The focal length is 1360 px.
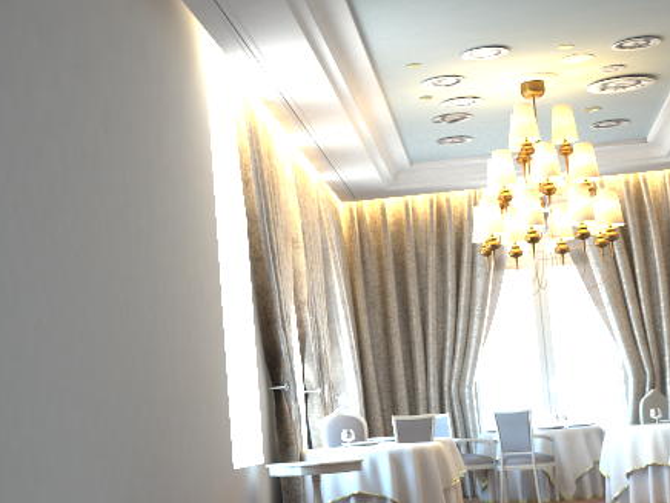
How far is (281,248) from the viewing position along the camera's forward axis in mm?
13162

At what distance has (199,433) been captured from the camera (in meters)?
9.69

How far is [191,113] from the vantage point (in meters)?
10.5

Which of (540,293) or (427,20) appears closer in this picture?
(427,20)

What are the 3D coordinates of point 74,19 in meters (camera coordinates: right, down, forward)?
(-1.45, -1.30, 7.53)

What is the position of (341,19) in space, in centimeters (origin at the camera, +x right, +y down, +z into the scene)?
(5, -185, 1099)

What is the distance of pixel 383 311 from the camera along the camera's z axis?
740 inches

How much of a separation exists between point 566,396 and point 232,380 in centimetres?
1369

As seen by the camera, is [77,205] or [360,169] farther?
[360,169]

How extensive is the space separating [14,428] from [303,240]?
30.1 feet

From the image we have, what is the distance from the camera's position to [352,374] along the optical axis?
678 inches

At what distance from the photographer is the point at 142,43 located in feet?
29.8

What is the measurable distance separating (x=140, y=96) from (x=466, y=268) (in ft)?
33.2

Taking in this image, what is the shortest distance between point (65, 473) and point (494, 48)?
277 inches

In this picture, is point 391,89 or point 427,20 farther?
point 391,89

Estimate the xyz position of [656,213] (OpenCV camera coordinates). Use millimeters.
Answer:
(4195, -501, 18508)

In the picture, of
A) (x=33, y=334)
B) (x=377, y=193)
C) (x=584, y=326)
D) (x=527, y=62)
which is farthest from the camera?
(x=584, y=326)

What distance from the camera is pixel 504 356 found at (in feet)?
82.5

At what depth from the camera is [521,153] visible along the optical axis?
13.5 metres

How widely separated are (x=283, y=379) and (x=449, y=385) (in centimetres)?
591

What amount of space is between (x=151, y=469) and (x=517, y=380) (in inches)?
684

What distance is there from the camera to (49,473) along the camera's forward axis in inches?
252

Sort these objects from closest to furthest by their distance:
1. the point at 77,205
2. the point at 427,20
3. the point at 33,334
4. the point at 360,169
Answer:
1. the point at 33,334
2. the point at 77,205
3. the point at 427,20
4. the point at 360,169
